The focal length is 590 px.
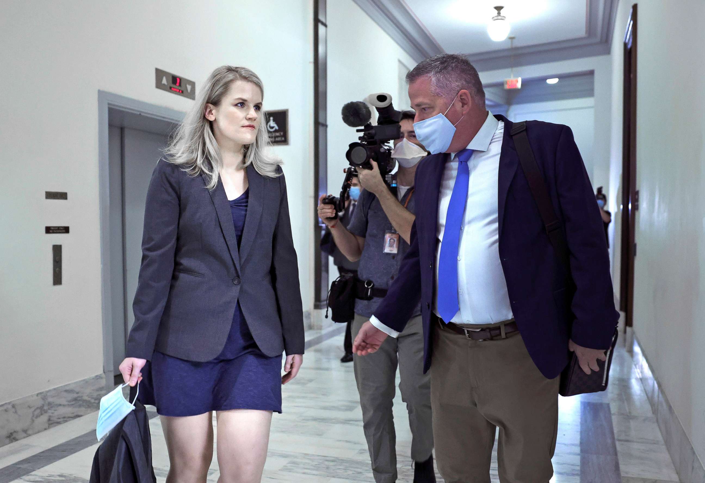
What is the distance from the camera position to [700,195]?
2.38 meters

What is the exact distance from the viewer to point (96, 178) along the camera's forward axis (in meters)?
3.94

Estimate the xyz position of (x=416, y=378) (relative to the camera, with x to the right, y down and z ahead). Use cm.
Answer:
(26, 56, 240)

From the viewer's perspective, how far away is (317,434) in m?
3.47

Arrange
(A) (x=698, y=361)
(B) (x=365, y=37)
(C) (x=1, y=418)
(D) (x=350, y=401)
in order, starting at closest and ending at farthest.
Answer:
1. (A) (x=698, y=361)
2. (C) (x=1, y=418)
3. (D) (x=350, y=401)
4. (B) (x=365, y=37)

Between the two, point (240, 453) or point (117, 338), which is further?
point (117, 338)

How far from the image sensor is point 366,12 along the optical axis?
8.54 meters

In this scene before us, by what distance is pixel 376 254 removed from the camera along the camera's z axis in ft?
8.35

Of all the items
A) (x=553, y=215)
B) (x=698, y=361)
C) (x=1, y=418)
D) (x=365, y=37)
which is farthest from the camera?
(x=365, y=37)

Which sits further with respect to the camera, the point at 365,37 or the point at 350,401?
the point at 365,37

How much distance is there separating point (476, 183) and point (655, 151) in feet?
9.11

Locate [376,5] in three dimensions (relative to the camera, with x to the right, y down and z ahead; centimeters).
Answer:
(34, -346, 861)

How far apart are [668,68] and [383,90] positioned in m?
6.27

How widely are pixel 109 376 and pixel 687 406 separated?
11.5 ft

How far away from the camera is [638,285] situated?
206 inches

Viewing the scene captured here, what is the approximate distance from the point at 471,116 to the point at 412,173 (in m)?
0.86

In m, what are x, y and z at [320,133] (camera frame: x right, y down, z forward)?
(-0.38, -1.29, 7.06)

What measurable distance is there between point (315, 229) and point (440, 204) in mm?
5307

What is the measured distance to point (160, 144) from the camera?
5160mm

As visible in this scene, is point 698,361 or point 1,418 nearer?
point 698,361

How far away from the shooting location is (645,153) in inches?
181

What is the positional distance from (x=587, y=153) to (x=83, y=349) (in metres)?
16.2

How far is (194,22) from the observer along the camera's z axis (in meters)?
4.94
